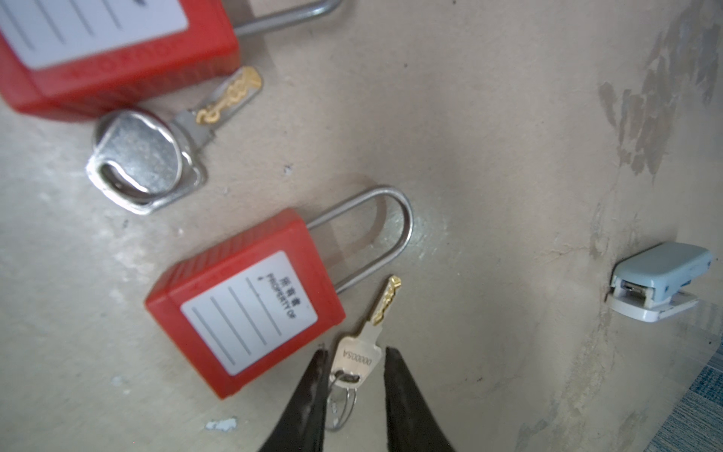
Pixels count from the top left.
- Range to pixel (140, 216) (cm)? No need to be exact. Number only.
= 8
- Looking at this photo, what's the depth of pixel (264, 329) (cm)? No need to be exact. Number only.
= 8
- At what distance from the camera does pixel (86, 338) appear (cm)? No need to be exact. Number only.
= 8
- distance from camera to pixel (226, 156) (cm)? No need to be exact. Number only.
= 8
